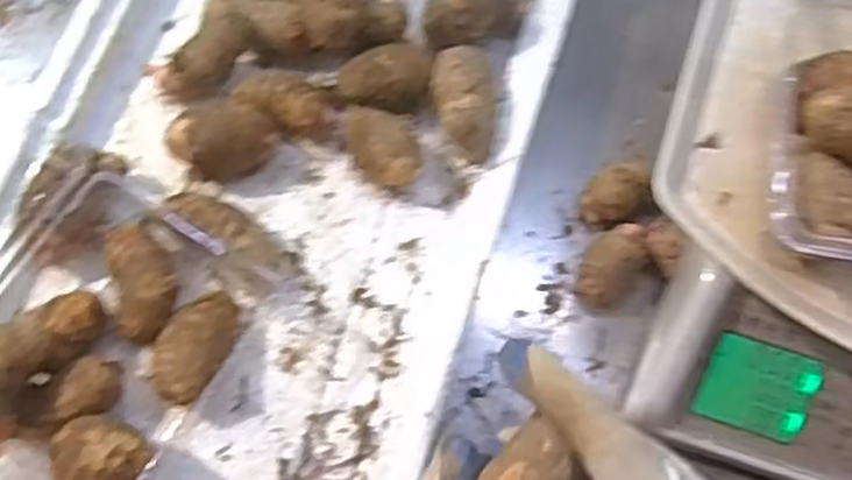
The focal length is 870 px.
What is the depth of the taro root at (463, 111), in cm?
53.3
